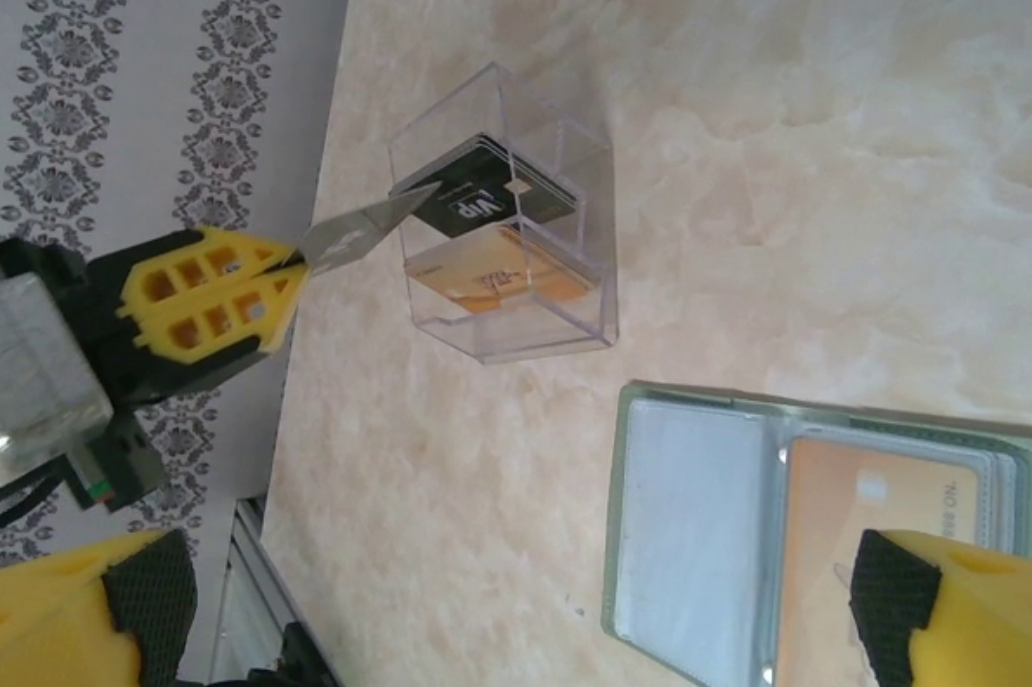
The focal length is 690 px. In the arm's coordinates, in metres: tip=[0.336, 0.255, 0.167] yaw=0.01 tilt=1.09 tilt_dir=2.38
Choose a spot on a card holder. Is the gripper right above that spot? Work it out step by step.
Card holder: at (699, 561)
Spot straight below the gripper: (974, 512)
Offset right in the picture ≈ -0.091 m
Offset up in the picture ≈ -0.022 m
Picture right, in the arm's axes = (cos(yaw), sin(yaw)) = (cos(0.01), sin(0.01)) = (1.000, 0.010)
Picture up, in the arm's axes = (-sin(yaw), cos(yaw)) = (-0.010, 1.000)
Move = offset right × picture right + offset up × picture up = -0.091 × (1.000, 0.010) + (-0.022) × (-0.010, 1.000) = (-0.091, -0.023) m
Target = tip + move = (0.336, 0.255) + (-0.091, -0.023) = (0.245, 0.232) m
Length of the move = √((-0.091)² + (-0.023)²) = 0.094 m
Lined up (within 0.02 m)? 0.094 ≥ 0.02, so no
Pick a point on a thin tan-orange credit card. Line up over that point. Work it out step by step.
Thin tan-orange credit card: at (845, 490)
Spot straight below the gripper: (974, 512)
Offset right in the picture ≈ -0.035 m
Offset up in the picture ≈ 0.004 m
Picture right, in the arm's axes = (cos(yaw), sin(yaw)) = (cos(0.01), sin(0.01)) = (1.000, 0.010)
Picture up, in the arm's axes = (-sin(yaw), cos(yaw)) = (-0.010, 1.000)
Move = offset right × picture right + offset up × picture up = -0.035 × (1.000, 0.010) + 0.004 × (-0.010, 1.000) = (-0.035, 0.004) m
Target = tip + move = (0.336, 0.255) + (-0.035, 0.004) = (0.301, 0.259) m
Length of the move = √((-0.035)² + 0.004²) = 0.035 m
Lined up to begin with (within 0.02 m)? 0.035 ≥ 0.02, so no
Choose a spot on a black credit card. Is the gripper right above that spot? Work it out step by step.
Black credit card: at (479, 191)
Spot straight below the gripper: (974, 512)
Offset right in the picture ≈ -0.169 m
Offset up in the picture ≈ 0.134 m
Picture right, in the arm's axes = (cos(yaw), sin(yaw)) = (cos(0.01), sin(0.01)) = (1.000, 0.010)
Picture up, in the arm's axes = (-sin(yaw), cos(yaw)) = (-0.010, 1.000)
Move = offset right × picture right + offset up × picture up = -0.169 × (1.000, 0.010) + 0.134 × (-0.010, 1.000) = (-0.170, 0.132) m
Target = tip + move = (0.336, 0.255) + (-0.170, 0.132) = (0.166, 0.387) m
Length of the move = √((-0.170)² + 0.132²) = 0.215 m
Lined up (within 0.02 m)? 0.215 ≥ 0.02, so no
